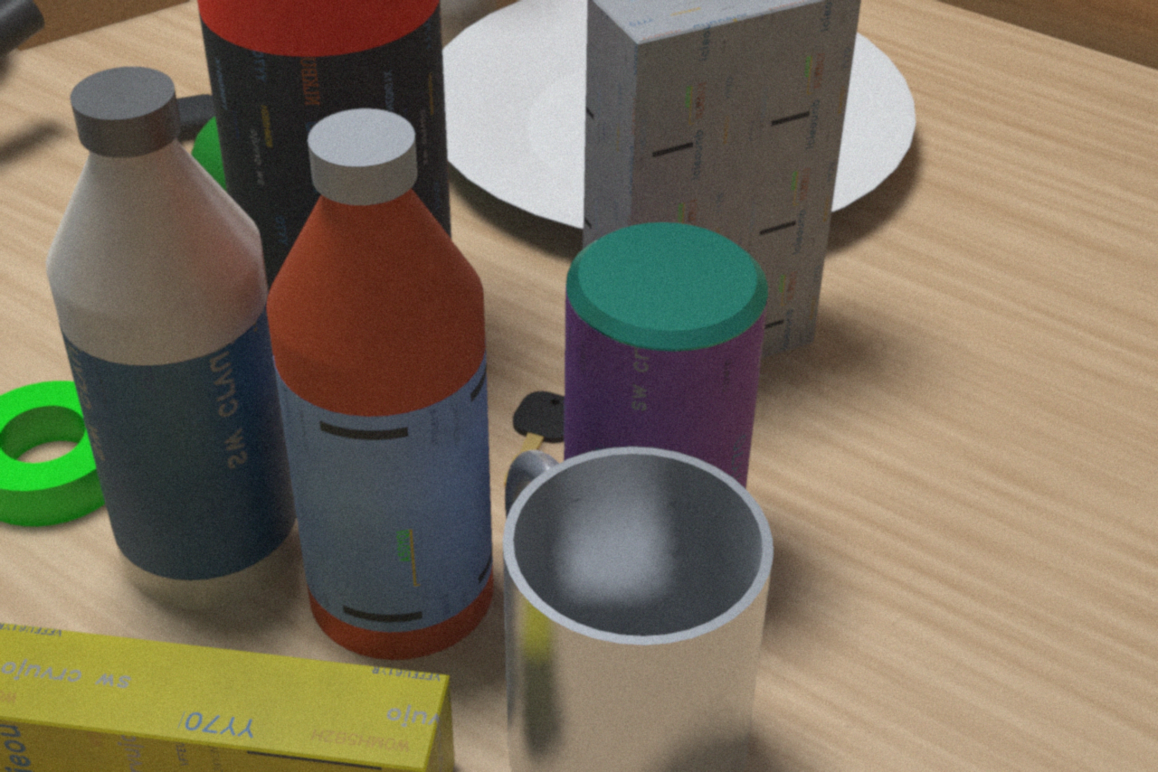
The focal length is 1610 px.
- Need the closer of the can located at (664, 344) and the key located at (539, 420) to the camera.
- the can
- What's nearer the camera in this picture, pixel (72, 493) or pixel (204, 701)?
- pixel (204, 701)
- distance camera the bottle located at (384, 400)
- 47.9 cm
